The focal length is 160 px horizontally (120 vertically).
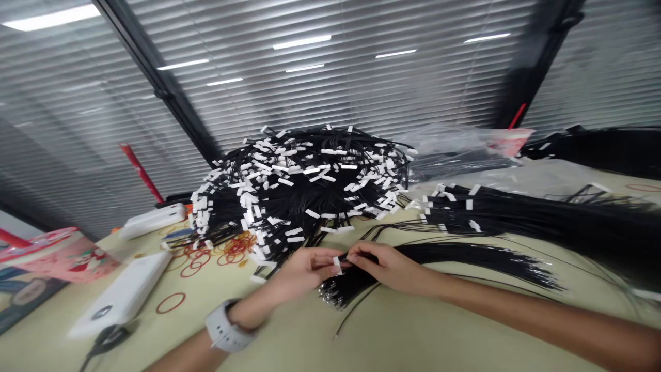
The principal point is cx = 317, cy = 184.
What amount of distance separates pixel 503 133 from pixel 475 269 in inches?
21.35

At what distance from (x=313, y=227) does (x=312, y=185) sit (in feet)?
0.389

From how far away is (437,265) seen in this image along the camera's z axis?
0.249 m

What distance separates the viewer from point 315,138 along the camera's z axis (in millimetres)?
391

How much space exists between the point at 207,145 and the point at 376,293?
0.686m

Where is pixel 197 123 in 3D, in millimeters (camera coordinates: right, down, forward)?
(-394, -265, 532)

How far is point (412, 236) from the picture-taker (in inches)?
12.13

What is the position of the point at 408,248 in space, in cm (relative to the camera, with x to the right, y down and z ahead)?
(15.9, 14.8, 28.7)

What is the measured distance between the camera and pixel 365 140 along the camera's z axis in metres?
0.389

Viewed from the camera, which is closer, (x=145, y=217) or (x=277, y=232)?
(x=277, y=232)

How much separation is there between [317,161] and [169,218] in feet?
1.691

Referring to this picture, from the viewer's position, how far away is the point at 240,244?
362 mm

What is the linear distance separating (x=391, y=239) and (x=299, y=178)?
0.244m

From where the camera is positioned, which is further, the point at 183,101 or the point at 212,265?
the point at 183,101

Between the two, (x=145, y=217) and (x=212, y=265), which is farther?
(x=145, y=217)

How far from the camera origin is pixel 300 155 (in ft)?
1.124

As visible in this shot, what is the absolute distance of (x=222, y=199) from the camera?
447 mm

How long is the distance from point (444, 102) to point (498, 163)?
0.978ft

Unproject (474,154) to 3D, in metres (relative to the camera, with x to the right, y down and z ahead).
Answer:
(0.457, -0.119, 0.474)

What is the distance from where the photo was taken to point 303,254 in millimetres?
235

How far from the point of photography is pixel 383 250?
227 millimetres
